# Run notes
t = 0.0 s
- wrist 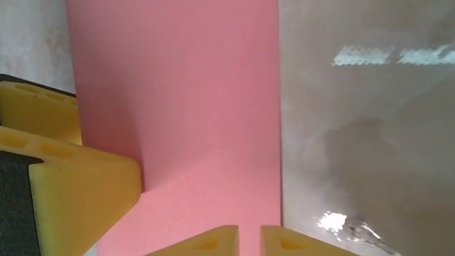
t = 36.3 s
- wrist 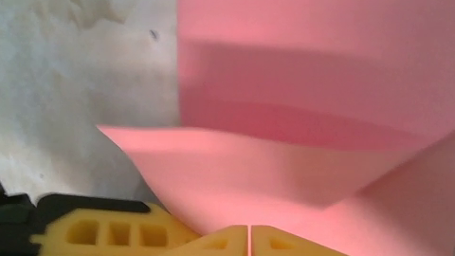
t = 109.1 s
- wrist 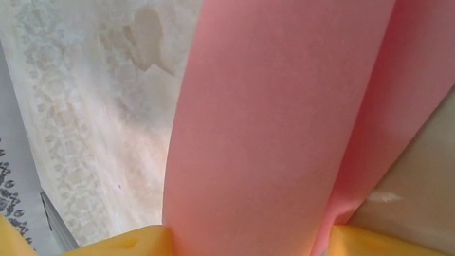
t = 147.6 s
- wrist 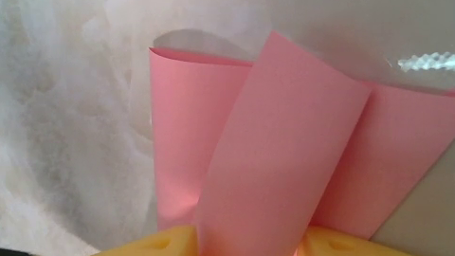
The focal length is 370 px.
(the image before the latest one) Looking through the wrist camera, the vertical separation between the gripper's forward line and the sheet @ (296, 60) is 1.9 inches up.
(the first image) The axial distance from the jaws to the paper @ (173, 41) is 2.4 inches.
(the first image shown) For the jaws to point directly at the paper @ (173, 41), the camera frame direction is up.
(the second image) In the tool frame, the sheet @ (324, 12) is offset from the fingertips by 0.8 inches right, 2.0 inches up and 1.3 inches forward.
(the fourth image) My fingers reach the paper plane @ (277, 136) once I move 0.2 inches right, 1.3 inches up and 0.1 inches back.
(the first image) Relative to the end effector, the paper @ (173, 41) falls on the left.
